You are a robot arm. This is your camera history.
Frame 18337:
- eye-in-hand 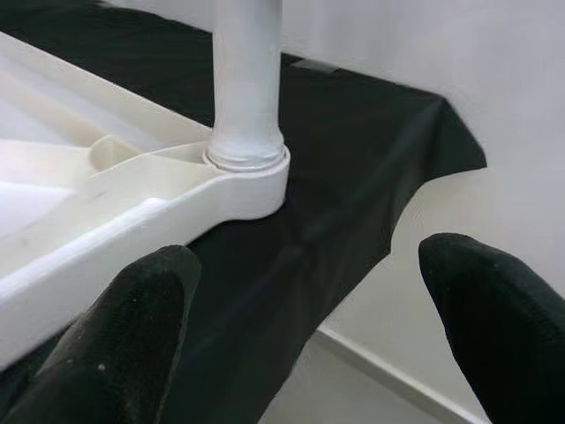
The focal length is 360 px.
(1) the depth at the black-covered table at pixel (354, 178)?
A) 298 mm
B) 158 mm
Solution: A
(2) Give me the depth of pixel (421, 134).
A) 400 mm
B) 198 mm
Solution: A
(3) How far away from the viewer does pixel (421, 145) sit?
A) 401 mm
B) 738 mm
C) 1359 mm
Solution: A
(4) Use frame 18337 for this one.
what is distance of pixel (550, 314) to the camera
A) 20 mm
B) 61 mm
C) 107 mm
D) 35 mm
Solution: B
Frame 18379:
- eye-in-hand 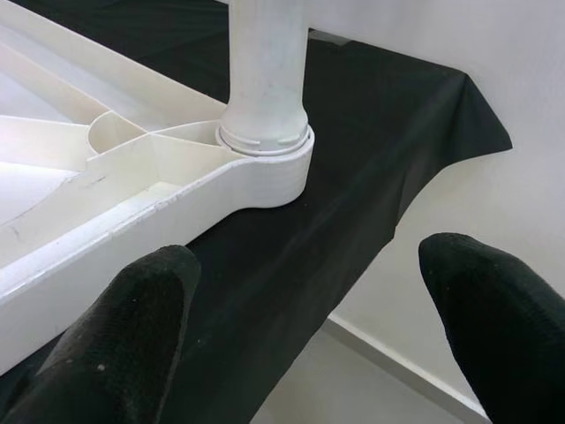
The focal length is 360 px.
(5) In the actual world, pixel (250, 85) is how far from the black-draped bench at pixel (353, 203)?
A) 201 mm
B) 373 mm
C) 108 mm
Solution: C
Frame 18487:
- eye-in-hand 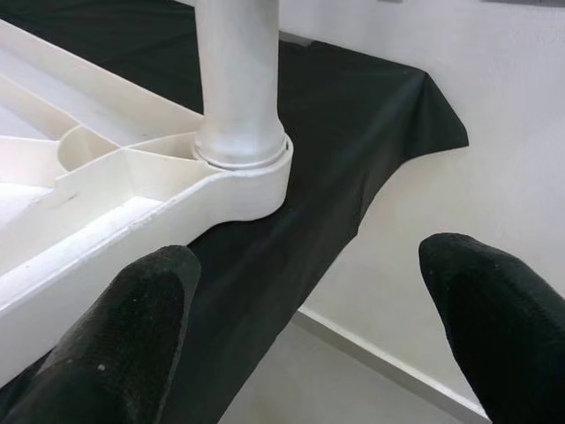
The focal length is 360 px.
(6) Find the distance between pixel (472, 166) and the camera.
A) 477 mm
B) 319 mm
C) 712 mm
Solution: A
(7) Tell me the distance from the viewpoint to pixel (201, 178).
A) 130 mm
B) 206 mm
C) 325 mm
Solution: B
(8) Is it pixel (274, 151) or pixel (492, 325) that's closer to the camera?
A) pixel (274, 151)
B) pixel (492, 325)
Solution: B
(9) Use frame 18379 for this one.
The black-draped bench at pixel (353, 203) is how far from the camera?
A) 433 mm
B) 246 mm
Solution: B
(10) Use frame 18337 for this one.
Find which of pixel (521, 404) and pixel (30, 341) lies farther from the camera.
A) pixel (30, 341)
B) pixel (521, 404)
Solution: A
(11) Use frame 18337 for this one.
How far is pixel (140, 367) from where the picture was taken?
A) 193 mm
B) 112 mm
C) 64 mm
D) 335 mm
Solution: C
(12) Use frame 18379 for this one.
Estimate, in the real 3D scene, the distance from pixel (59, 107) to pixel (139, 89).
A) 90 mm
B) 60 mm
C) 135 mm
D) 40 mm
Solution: B
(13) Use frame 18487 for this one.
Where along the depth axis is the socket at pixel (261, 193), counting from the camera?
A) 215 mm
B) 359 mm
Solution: A
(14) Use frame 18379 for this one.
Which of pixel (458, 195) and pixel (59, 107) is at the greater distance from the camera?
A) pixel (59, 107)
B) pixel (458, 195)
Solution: B
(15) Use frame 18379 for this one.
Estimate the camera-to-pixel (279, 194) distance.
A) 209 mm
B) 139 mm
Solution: A
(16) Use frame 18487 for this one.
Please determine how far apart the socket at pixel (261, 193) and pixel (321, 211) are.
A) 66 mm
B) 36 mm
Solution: A
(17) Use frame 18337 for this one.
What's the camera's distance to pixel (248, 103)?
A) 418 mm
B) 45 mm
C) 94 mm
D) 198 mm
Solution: D
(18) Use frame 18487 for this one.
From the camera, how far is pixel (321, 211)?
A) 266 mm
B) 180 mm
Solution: A
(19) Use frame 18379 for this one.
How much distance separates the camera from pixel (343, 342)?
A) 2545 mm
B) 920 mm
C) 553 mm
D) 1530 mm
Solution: B
